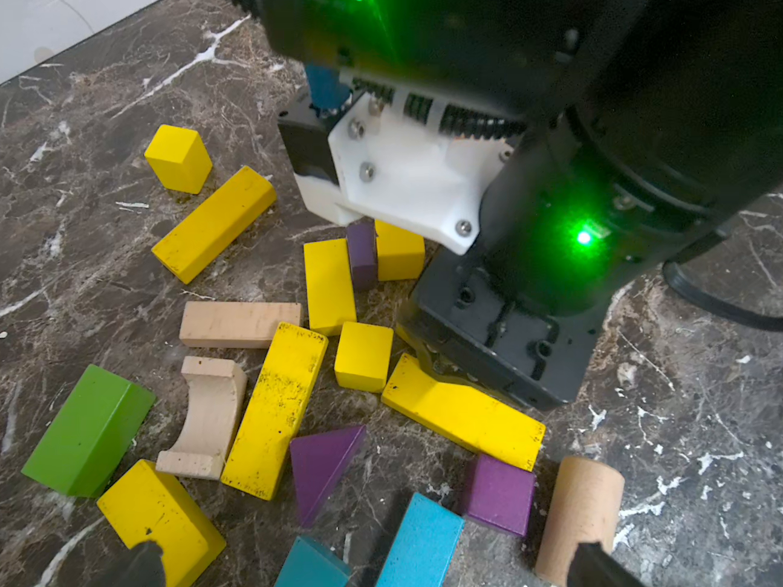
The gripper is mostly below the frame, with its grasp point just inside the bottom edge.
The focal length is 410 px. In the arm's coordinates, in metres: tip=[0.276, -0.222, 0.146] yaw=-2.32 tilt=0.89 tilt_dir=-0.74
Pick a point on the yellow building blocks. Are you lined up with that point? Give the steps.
Yellow building blocks: pixel (273, 411)
Going straight down, the gripper lands at: (372, 544)
Error right in the image ~ -0.055 m
Error up in the image ~ 0.064 m
Image right, in the arm's axes = (cos(yaw), sin(yaw)) = (cos(-2.32), sin(-2.32)) = (-0.681, -0.732)
Image up, in the arm's axes = (-sin(yaw), cos(yaw)) = (0.732, -0.681)
Move = error right * image right + error up * image up = -0.055 * (-0.681, -0.732) + 0.064 * (0.732, -0.681) = (0.084, -0.003) m
Target = tip + move = (0.276, -0.222) + (0.084, -0.003) = (0.360, -0.225) m
Distance to move = sqrt(0.084**2 + (-0.003)**2) = 0.084 m
Lined up (within 0.02 m)? 0.084 >= 0.02, so no
